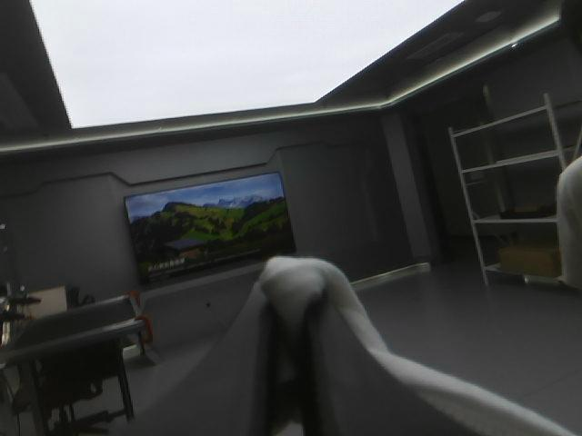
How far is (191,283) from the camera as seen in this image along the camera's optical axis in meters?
3.918

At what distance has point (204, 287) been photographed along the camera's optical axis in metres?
4.013

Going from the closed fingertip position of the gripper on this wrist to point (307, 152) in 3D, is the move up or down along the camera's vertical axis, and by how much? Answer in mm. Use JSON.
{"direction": "up", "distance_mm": 488}

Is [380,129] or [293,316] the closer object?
[293,316]

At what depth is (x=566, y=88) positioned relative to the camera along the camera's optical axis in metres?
4.017

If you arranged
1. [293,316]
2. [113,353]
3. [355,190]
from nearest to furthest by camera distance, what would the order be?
[293,316], [113,353], [355,190]

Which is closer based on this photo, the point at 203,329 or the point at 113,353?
the point at 113,353

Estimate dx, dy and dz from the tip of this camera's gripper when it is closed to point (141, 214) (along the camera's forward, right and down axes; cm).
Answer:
(374.9, -125.4, 13.3)

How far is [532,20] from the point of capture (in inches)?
139.54

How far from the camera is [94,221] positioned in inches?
152.06

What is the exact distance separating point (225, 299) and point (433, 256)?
232.1cm

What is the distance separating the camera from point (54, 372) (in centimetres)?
202.0

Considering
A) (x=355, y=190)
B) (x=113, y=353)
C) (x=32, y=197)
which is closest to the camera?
(x=113, y=353)

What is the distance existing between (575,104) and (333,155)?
222.1 centimetres

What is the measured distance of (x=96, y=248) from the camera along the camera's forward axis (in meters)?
3.824

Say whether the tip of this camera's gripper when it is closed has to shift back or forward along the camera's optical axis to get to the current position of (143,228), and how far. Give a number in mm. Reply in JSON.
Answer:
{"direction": "forward", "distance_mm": 3730}

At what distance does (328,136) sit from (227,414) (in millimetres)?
4840

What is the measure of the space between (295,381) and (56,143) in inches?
162.79

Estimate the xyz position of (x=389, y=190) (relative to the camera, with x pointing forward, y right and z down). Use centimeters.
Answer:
(507.4, 115.3, -6.1)

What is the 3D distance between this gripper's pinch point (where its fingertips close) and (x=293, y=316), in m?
0.025

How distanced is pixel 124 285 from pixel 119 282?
0.160ft

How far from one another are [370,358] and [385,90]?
5085mm

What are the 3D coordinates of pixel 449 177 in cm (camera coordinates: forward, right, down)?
(513.6, 184.4, -20.7)

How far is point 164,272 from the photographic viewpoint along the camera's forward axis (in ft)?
12.598

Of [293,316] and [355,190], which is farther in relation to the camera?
[355,190]

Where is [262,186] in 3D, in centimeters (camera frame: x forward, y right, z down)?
(429.5, -24.0, -8.7)

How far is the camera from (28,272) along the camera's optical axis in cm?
362.0
